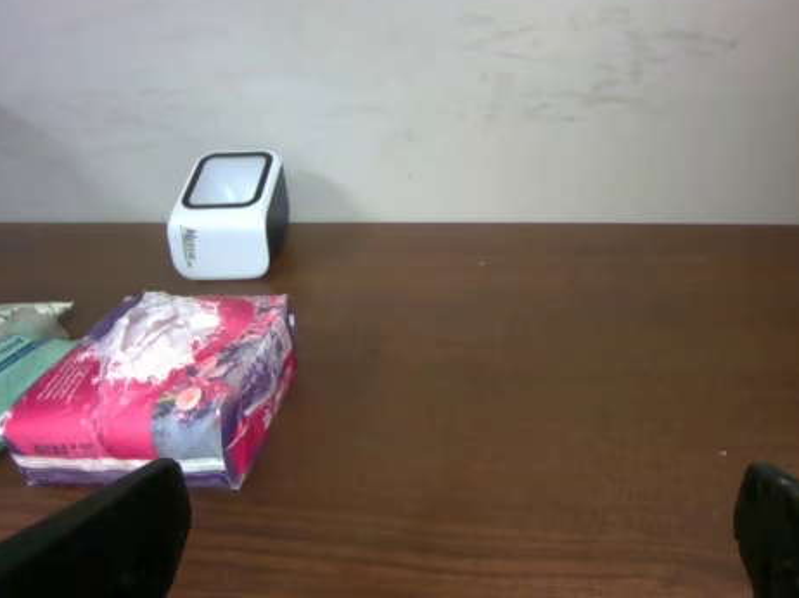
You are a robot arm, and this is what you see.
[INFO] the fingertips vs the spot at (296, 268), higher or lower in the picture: lower
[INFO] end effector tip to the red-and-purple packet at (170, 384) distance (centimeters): 25.4
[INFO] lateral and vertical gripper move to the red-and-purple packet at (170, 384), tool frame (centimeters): 15.4 left / 10.0 down
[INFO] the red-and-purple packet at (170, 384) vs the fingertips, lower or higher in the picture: higher
